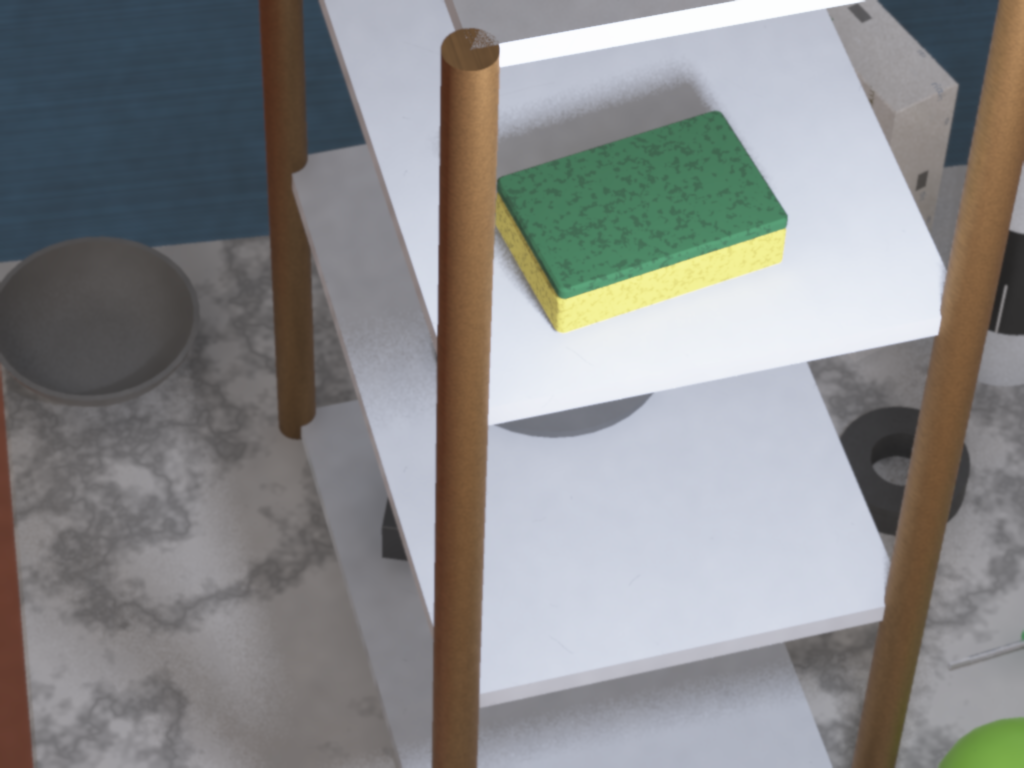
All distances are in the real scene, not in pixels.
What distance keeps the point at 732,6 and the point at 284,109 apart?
17.38 inches

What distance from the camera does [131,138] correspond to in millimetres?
2082

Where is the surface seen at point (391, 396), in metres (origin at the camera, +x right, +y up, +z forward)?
(-0.051, -0.005, 1.444)

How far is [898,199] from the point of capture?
127.4 centimetres

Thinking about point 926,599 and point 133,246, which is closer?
point 926,599

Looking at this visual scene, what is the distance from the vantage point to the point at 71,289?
1.715 m

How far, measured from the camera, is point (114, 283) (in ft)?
5.633

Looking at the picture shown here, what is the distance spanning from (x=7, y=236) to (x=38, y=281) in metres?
0.436

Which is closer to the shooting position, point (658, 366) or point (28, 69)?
point (658, 366)

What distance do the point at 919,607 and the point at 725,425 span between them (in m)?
0.122

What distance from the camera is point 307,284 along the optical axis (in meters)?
1.586

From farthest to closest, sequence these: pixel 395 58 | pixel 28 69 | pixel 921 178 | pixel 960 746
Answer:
pixel 28 69 → pixel 921 178 → pixel 960 746 → pixel 395 58

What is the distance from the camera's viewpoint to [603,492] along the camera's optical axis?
4.644 ft

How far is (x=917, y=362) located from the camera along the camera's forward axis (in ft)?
5.619

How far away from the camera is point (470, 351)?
116.5 cm

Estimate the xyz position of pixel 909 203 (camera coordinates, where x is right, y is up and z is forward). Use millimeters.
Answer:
(148, 67, 1273)

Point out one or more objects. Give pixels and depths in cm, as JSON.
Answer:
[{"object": "bowl", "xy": [96, 321], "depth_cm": 171.0}]

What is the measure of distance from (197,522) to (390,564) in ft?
0.323
